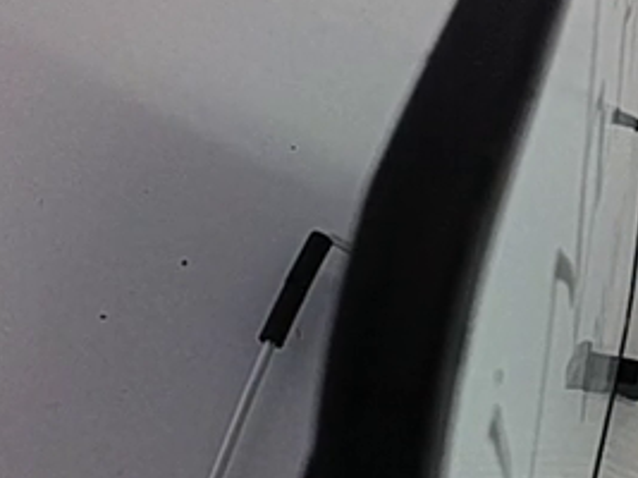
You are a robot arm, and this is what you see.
Query: What is the depth value of the surface at [297, 297]?
A: 34.9cm
B: 110.4cm
C: 51.2cm
D: 75.2cm
Result: A
Query: Need depth of the surface at [80, 440] from the camera.
A: 67.1cm
B: 30.7cm
C: 45.4cm
Result: B
Query: depth from camera for the surface at [297, 331]
A: 5.1cm
B: 18.3cm
C: 34.5cm
D: 9.7cm
Result: C
Query: Which is the more faraway one, the surface at [275, 433] or the surface at [53, 154]?
A: the surface at [53, 154]
B: the surface at [275, 433]
Result: A
Query: How much more distant from the viewpoint is the surface at [156, 197] than the surface at [302, 469]?
A: 30.3cm
B: 5.6cm
C: 17.3cm
D: 9.8cm
Result: B
